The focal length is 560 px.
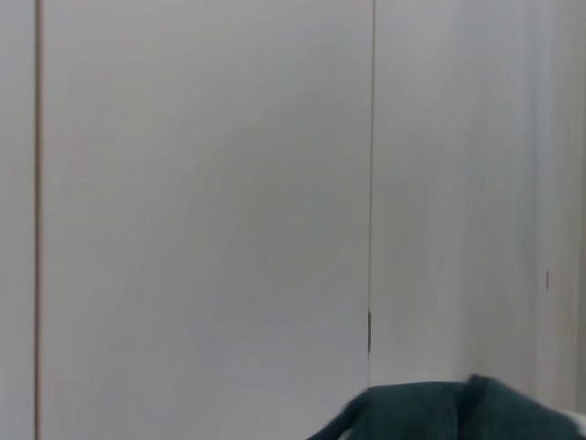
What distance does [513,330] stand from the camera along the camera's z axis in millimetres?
1026

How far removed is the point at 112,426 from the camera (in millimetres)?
366

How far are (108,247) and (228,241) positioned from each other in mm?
108

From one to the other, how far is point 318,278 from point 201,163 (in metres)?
0.184

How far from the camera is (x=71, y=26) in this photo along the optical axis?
1.088ft

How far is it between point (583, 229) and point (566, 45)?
0.495 meters

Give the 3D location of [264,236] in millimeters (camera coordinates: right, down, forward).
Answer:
(-20, 12, 475)

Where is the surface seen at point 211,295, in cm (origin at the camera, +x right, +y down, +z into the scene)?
(-5.8, 5.6, 43.0)

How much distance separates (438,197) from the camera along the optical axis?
747 mm

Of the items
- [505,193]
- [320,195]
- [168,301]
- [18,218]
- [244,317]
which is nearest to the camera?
[18,218]

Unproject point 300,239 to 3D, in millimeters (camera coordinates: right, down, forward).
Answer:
(13, 16, 516)

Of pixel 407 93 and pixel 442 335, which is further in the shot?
pixel 442 335

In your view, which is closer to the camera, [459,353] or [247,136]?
[247,136]

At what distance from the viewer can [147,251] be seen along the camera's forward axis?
1.251 feet

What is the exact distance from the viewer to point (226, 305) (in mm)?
443

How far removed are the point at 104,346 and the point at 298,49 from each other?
0.301 metres

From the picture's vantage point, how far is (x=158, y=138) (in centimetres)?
38.4

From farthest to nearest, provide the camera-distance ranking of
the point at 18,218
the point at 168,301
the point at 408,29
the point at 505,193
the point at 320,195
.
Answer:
the point at 505,193 → the point at 408,29 → the point at 320,195 → the point at 168,301 → the point at 18,218

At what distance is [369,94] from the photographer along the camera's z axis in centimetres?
59.9

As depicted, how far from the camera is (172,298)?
0.400 meters

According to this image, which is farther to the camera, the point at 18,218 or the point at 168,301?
the point at 168,301

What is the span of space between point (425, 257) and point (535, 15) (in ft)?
2.021
